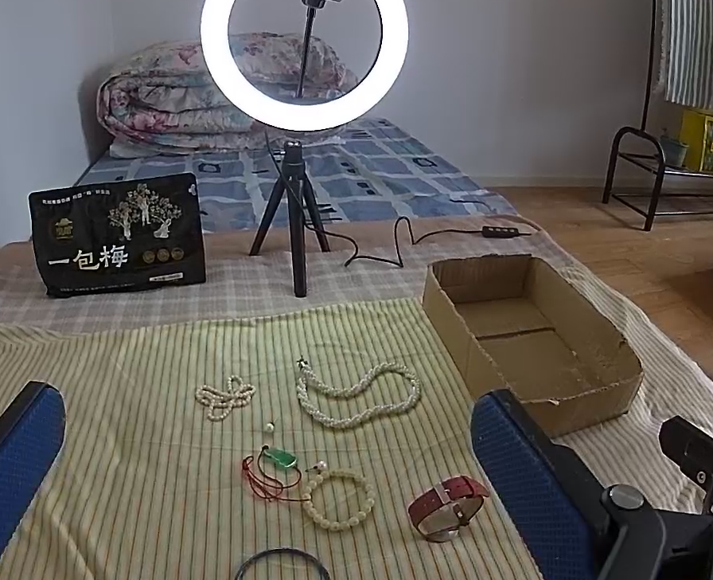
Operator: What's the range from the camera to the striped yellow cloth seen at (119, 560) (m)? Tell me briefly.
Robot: Roughly 0.292 m.
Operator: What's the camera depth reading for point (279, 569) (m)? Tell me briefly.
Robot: Depth: 0.314 m.
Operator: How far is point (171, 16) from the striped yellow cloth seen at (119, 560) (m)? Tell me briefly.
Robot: 1.743 m or so.
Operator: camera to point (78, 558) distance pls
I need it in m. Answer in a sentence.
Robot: It's 0.282 m away.
